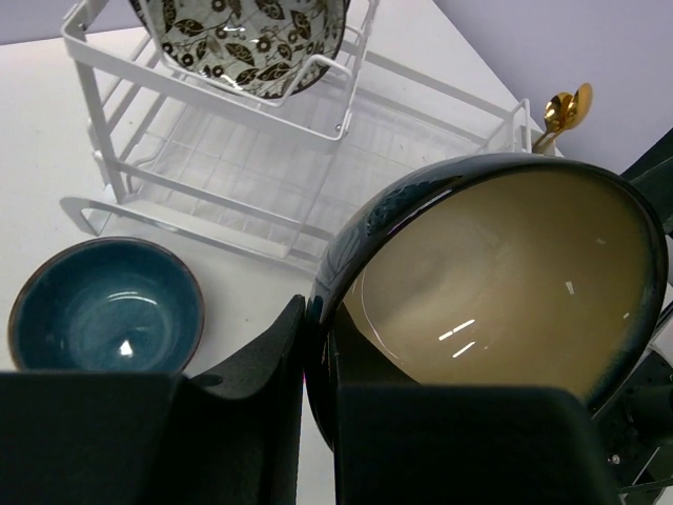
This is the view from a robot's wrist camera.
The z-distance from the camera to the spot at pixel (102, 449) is 3.0 cm.
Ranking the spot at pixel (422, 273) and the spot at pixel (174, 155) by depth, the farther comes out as the spot at pixel (174, 155).
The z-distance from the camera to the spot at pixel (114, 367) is 36.0 cm.
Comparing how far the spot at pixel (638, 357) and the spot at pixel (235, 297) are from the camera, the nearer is the spot at pixel (638, 357).
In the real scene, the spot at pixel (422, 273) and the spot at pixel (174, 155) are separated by 39.6 cm, point to point.
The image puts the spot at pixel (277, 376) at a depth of 7.8 cm.
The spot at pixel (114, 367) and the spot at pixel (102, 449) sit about 38.4 cm from each other.
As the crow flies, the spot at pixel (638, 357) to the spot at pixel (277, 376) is 14.2 cm.
